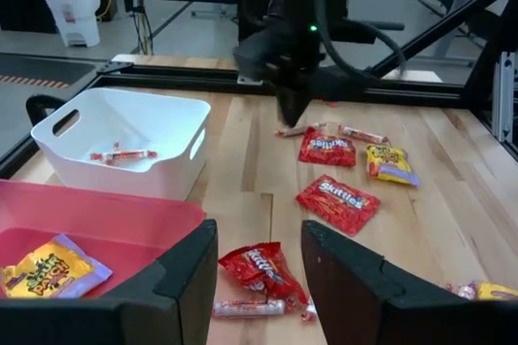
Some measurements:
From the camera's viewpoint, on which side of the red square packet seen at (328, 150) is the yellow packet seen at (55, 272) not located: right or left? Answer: Right
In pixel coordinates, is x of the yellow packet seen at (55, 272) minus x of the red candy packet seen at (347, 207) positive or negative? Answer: Negative
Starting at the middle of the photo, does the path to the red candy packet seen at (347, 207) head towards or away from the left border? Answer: Away from
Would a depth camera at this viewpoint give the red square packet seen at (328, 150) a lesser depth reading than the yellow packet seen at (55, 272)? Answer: No
